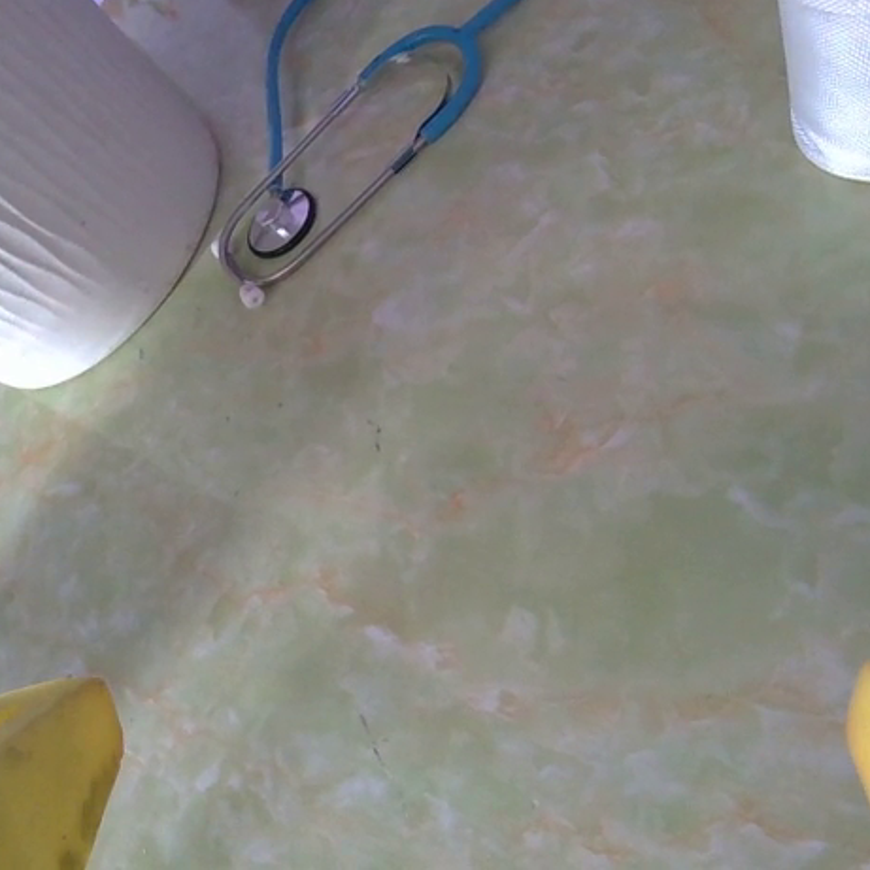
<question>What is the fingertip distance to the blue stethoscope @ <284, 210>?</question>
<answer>Approximately 14.5 in.</answer>
